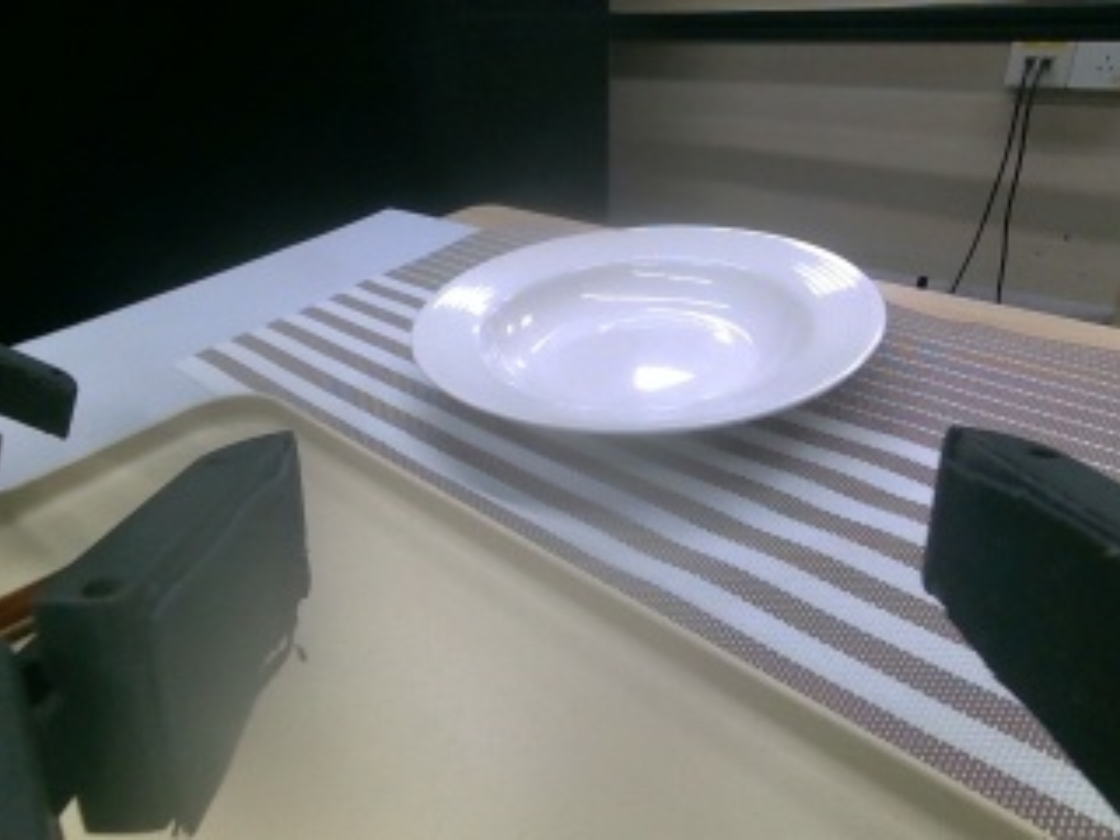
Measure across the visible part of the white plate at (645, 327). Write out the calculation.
Actual size: about 20.2 cm
Edges: (414, 330), (883, 330)
Size in the image = 883 - 414 = 469 px
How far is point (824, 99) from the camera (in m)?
1.393
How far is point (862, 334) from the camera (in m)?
0.304
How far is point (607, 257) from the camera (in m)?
0.425
